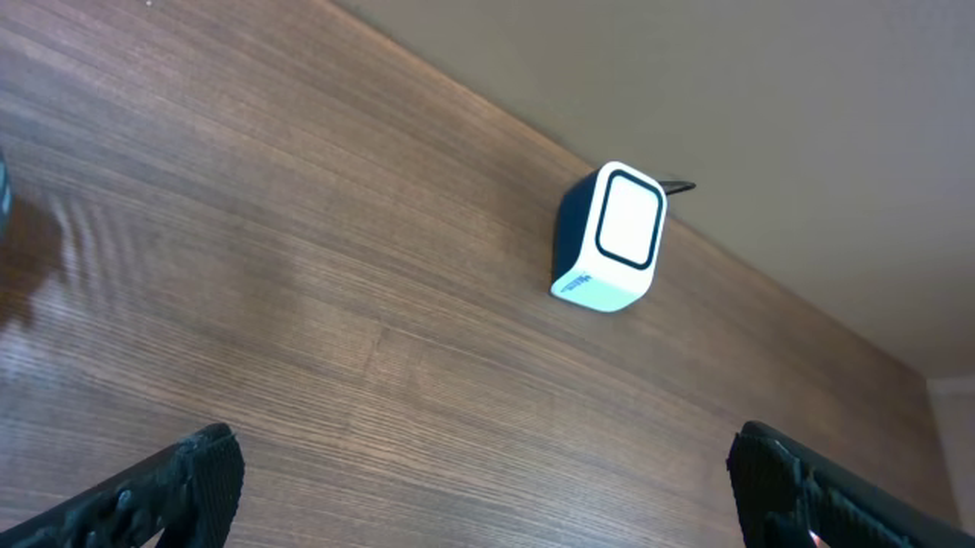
Would you say the white barcode scanner at (x=614, y=206) is wider than 50 millimeters?
yes
distance camera the white barcode scanner at (x=614, y=206)
approx. 456 millimeters
